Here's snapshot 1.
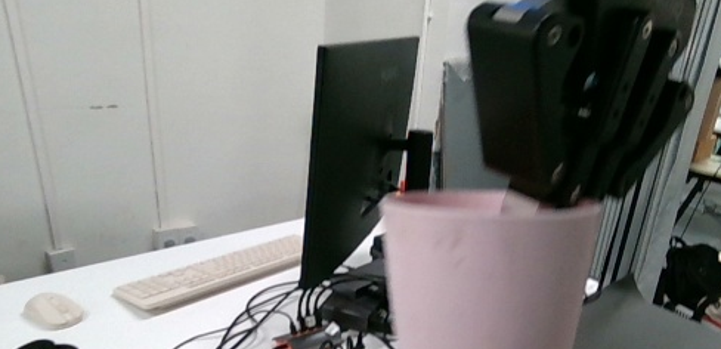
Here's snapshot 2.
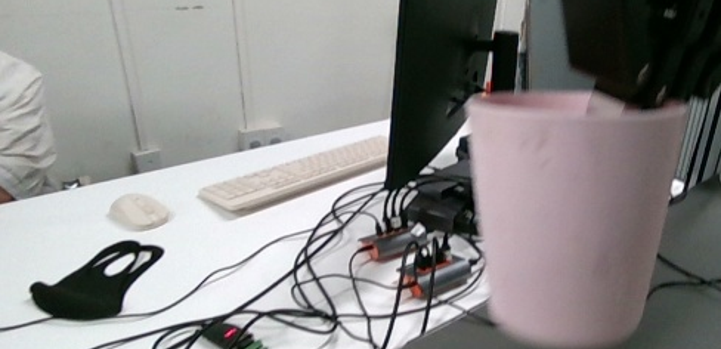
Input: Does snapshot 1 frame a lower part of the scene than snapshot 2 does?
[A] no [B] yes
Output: [A] no
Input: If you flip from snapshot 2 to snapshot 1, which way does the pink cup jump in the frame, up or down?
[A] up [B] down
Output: [B] down
